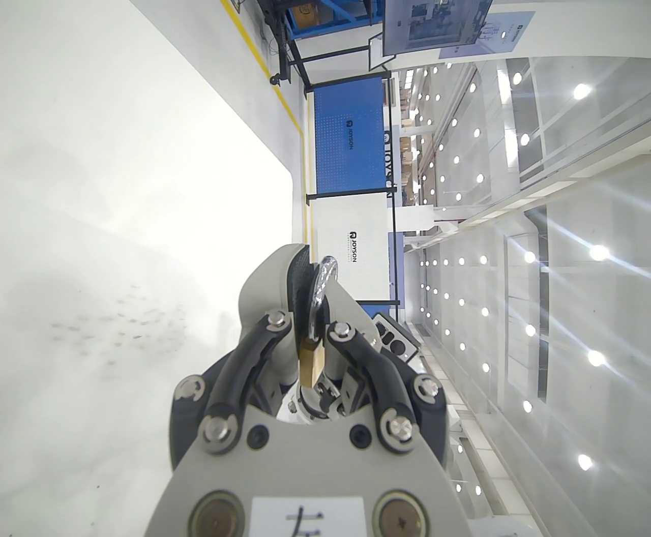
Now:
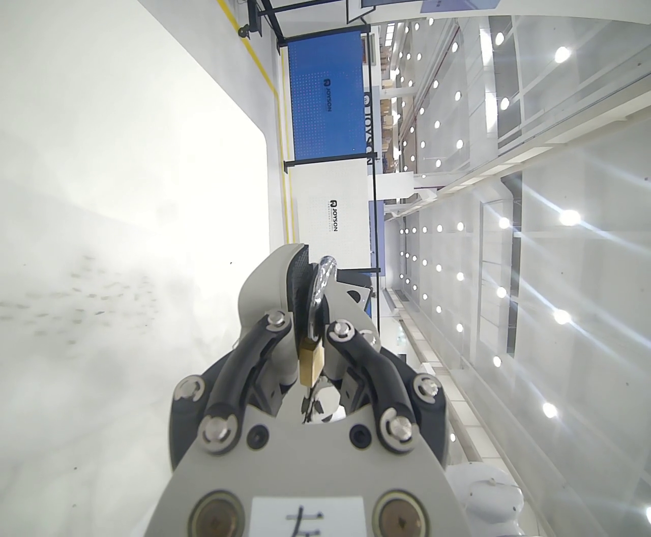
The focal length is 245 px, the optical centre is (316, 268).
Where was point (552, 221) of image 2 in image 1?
[581, 256]
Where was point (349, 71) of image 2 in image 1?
[370, 113]
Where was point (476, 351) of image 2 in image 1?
[505, 394]
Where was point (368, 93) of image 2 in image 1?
[388, 132]
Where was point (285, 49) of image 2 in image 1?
[311, 94]
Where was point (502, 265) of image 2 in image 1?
[530, 301]
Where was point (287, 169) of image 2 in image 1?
[309, 201]
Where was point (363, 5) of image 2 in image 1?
[384, 54]
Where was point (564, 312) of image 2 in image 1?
[598, 353]
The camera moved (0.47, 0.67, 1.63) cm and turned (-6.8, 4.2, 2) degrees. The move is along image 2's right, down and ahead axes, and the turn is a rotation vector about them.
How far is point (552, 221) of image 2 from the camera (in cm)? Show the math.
Same point in image 1: (581, 256)
Lens distortion: too large to triangulate
Depth: about 328.6 cm
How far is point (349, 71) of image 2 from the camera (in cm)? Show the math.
Same point in image 1: (370, 113)
Lens distortion: too large to triangulate
Depth: about 271.7 cm
